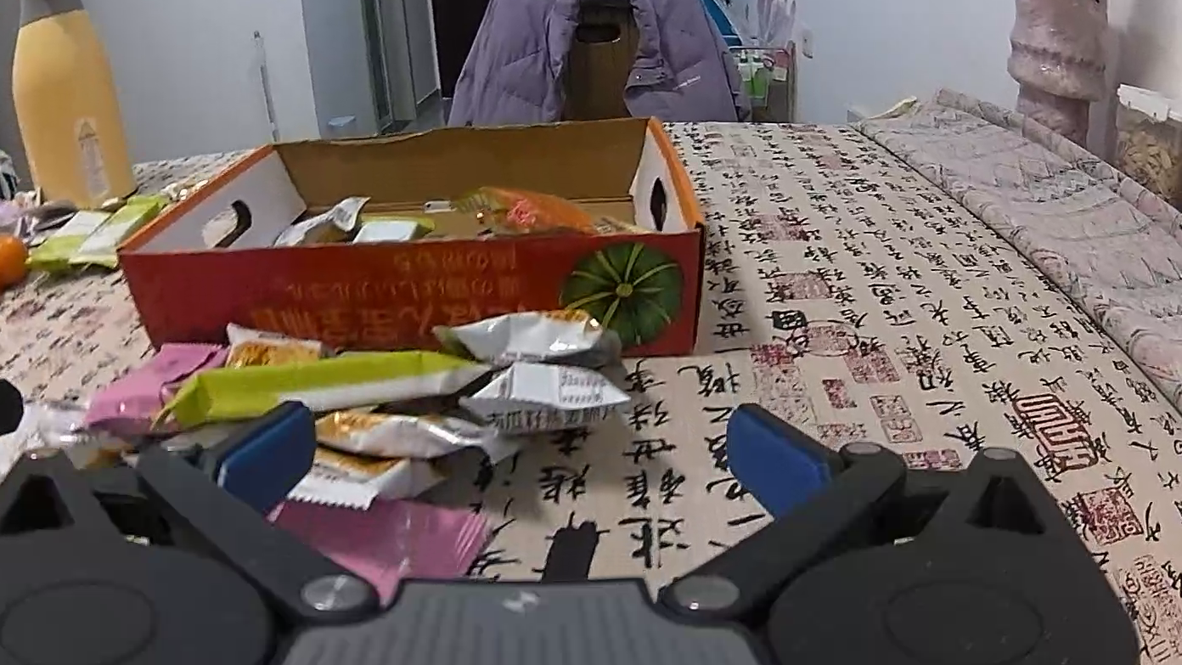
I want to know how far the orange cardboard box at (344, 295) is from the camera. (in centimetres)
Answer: 31.0 cm
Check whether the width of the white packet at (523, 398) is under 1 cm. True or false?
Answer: false
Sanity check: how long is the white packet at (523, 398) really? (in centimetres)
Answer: 6.1 cm
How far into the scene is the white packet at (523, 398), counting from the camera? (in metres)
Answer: 0.224 m
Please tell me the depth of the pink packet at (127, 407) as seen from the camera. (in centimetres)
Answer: 24.6 cm
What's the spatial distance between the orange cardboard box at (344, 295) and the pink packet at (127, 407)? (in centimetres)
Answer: 12.3 cm
